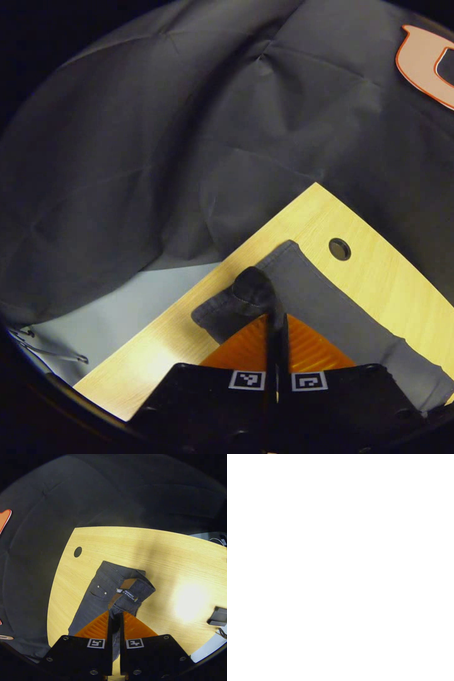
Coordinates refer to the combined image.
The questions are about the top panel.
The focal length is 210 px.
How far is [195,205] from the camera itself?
722 millimetres

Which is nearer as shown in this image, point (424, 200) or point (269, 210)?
point (424, 200)

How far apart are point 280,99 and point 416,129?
336 millimetres

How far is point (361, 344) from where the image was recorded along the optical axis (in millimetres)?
238

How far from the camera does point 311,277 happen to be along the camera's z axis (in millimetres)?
309

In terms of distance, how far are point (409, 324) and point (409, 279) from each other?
139mm

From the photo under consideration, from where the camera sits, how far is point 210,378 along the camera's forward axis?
0.06 m

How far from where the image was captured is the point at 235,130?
19.84 inches

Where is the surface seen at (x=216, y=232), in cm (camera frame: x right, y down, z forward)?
(-4.5, 2.7, 80.1)

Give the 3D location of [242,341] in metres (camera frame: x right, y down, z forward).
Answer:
(0.004, 0.075, 0.100)

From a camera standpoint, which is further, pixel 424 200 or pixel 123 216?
pixel 123 216

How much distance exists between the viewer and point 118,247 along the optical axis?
67.5cm

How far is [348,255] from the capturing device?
0.35m

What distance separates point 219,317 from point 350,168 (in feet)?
1.53

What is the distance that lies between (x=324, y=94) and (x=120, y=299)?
4.002ft

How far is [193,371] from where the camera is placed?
6.7 centimetres

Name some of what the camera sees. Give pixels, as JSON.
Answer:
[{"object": "bunched cuff", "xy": [253, 292]}]

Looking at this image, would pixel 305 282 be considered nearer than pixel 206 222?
Yes
